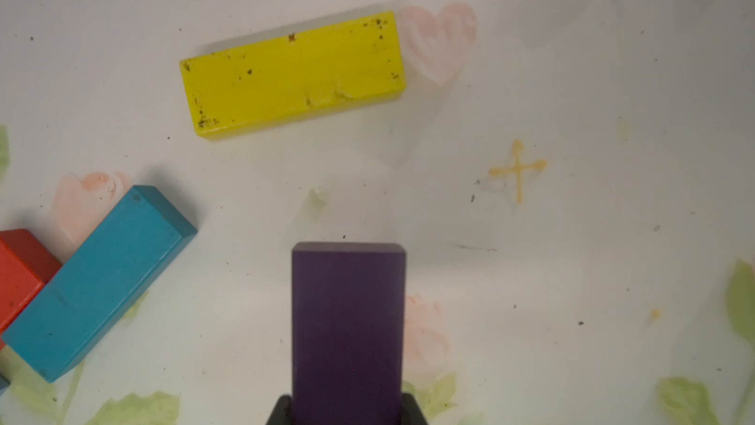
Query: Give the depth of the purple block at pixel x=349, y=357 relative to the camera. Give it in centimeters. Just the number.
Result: 8
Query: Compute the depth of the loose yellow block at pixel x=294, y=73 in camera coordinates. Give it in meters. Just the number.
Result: 0.13
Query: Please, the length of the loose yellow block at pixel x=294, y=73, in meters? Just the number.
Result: 0.09
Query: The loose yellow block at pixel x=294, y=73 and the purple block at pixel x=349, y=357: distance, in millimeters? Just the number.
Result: 102
